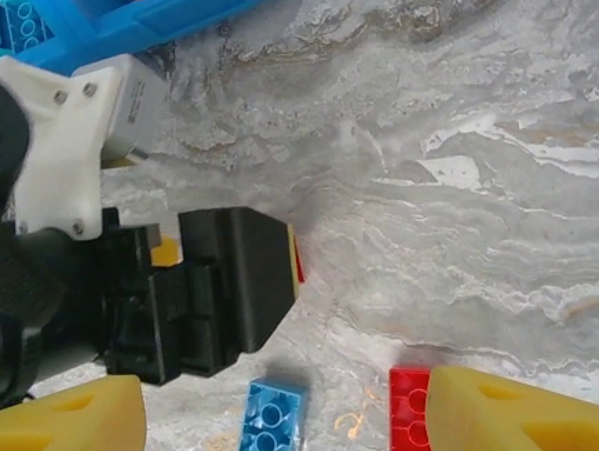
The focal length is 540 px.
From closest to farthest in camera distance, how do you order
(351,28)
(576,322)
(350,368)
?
(576,322)
(350,368)
(351,28)

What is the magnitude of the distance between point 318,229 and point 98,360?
0.16 m

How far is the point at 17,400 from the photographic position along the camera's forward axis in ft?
0.60

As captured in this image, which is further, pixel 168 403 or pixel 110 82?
pixel 168 403

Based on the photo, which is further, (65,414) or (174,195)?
(174,195)

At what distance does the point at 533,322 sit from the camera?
30.1 centimetres

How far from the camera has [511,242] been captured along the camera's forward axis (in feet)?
1.01

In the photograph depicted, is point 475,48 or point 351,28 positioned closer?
point 475,48

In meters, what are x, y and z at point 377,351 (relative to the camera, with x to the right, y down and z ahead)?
(0.046, 0.073, 0.321)

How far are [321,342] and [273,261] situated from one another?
0.384 ft

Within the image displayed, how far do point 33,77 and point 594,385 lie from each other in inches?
12.22

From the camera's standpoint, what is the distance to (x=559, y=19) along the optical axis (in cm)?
31.4

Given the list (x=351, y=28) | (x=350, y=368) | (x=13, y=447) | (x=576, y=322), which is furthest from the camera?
(x=351, y=28)

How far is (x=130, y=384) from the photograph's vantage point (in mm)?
89

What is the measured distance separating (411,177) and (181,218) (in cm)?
16.4

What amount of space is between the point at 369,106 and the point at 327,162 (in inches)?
1.74

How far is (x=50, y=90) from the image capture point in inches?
8.58

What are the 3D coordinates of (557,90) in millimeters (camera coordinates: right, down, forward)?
(149, -78, 311)

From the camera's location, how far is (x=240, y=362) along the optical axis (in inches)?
13.52

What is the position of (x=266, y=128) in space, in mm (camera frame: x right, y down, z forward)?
(-22, -65, 357)

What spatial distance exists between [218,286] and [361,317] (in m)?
0.14

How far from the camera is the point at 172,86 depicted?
1.251ft

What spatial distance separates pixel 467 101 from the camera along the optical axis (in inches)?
12.74
